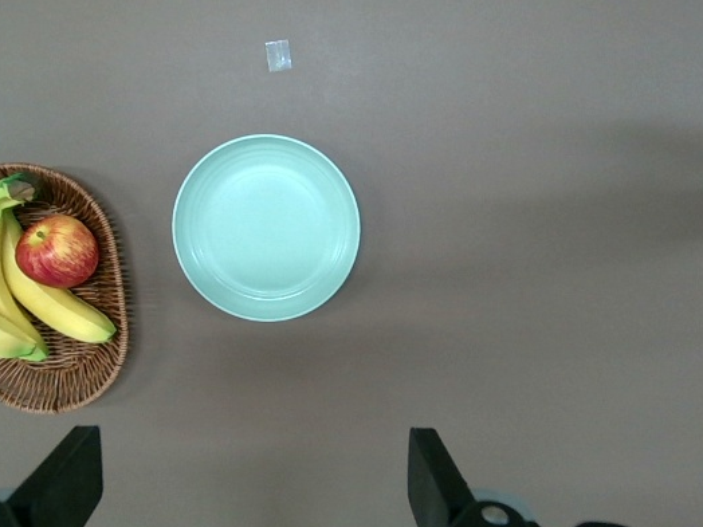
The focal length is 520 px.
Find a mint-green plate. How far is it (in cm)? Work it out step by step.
Pixel: (266, 219)
Edges: (266, 134), (266, 321)
Size in the image = 321 - 134 = 187 px
Real size ≈ 19.8 cm
Distance = focal length · real size / size in the image = 520 · 19.8 / 187 = 55.1 cm
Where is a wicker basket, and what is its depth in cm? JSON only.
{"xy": [58, 384], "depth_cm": 59.8}
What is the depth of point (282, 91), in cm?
54.7
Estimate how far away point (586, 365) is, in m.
0.577
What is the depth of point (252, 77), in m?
0.546
